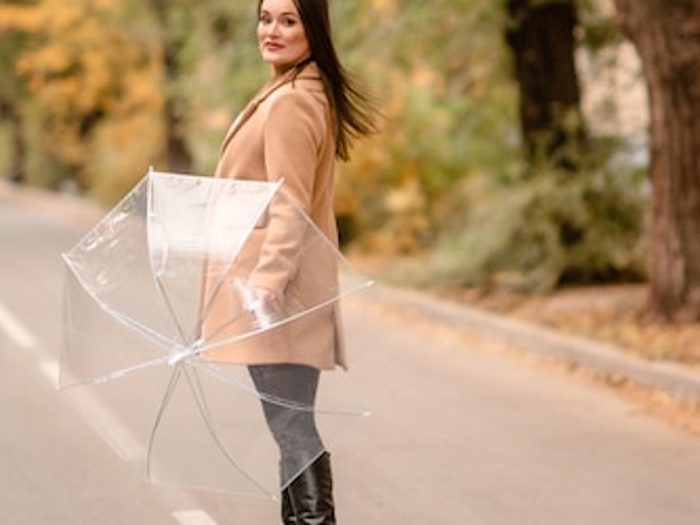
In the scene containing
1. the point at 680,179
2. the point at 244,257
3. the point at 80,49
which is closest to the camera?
the point at 244,257

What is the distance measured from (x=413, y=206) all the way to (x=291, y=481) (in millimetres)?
13912

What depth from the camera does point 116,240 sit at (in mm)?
5895

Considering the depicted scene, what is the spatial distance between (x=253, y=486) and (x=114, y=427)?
381cm

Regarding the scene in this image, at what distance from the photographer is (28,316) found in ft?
52.6

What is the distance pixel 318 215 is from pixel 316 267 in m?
0.25

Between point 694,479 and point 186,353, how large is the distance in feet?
11.9

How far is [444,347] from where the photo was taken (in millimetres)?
13927

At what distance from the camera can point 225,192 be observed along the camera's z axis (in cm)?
566

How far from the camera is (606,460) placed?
9.14m

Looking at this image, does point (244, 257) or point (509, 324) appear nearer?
point (244, 257)

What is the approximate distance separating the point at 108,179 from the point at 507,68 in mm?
17491

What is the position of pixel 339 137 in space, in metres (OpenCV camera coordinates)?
(-0.03, -0.39, 5.91)

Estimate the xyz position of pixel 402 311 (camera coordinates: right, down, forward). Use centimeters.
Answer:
(45, 42, 1620)

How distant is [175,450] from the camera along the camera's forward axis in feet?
19.3

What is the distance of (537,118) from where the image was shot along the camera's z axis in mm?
16219

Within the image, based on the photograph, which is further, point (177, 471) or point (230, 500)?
point (230, 500)

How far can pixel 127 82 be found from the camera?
3442 centimetres

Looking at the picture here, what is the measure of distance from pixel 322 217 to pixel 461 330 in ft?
29.3

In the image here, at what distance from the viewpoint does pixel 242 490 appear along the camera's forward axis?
5.85 meters

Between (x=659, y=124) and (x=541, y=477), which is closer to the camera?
(x=541, y=477)

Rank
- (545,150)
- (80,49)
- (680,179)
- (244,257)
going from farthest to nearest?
(80,49) > (545,150) > (680,179) > (244,257)

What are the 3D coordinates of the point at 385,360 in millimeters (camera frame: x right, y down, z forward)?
(250, 683, 13223)
